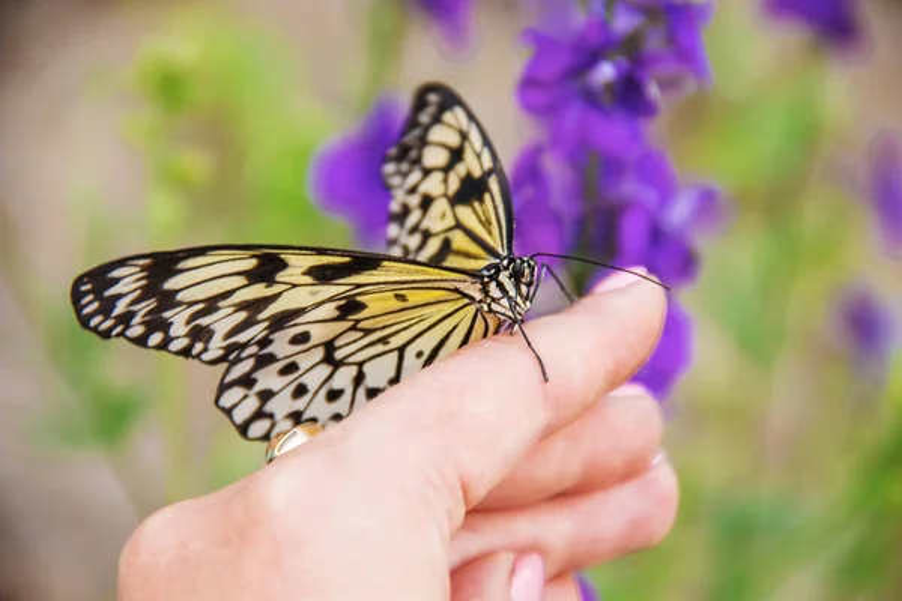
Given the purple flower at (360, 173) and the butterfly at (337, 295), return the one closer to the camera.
butterfly

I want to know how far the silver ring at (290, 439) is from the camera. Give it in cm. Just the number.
27.1

